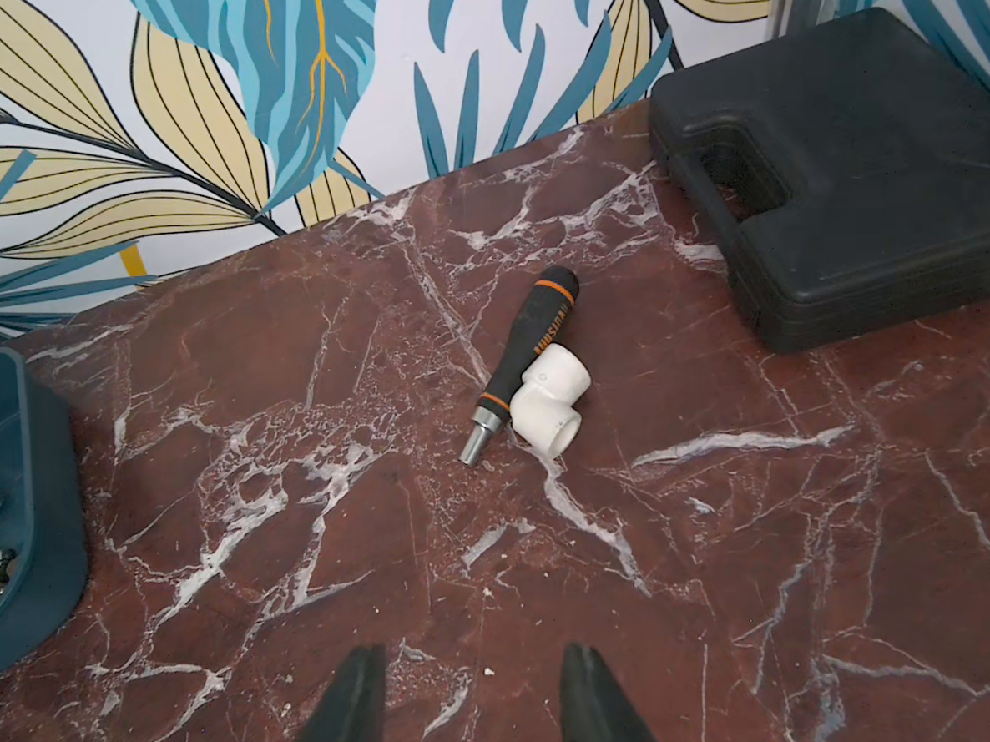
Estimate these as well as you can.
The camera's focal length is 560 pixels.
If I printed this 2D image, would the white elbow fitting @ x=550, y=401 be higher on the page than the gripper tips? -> Yes.
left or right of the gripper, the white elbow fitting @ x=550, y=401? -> Should be right.
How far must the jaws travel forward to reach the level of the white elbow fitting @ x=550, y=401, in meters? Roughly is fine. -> 0.25 meters more.
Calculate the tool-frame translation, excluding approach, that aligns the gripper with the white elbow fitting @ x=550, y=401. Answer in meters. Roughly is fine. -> Move 0.05 meters to the right and 0.10 meters down.
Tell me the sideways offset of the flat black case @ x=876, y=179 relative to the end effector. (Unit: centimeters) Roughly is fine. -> 25 centimeters to the right or so.
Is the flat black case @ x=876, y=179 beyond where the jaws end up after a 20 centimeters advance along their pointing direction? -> Yes
